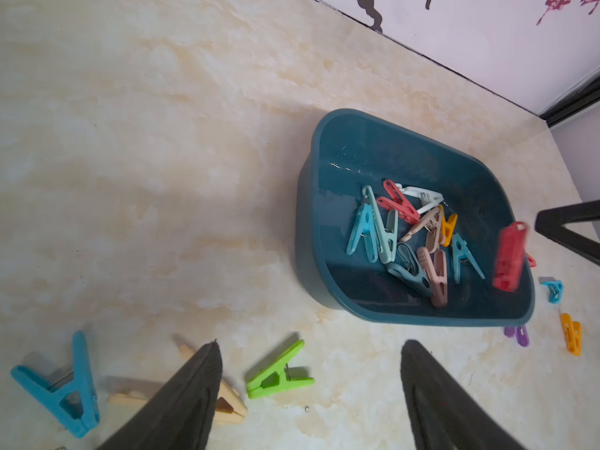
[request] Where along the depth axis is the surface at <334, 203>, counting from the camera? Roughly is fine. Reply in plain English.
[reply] The camera sees the surface at <334, 203> at a depth of 25 centimetres.
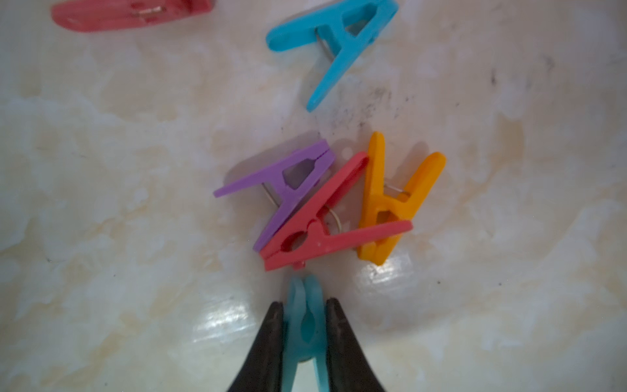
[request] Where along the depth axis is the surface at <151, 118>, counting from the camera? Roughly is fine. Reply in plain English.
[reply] The camera sees the surface at <151, 118> at a depth of 10 centimetres.
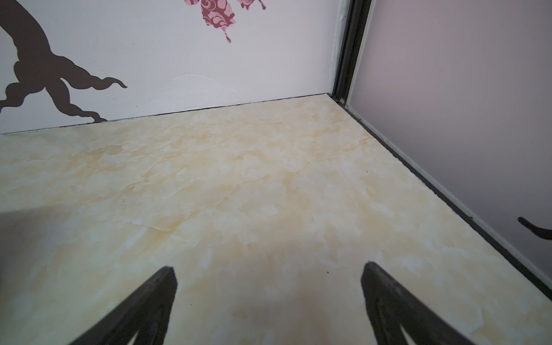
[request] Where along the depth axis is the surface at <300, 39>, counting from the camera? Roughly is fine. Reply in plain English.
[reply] The camera sees the surface at <300, 39> at a depth of 45 centimetres.
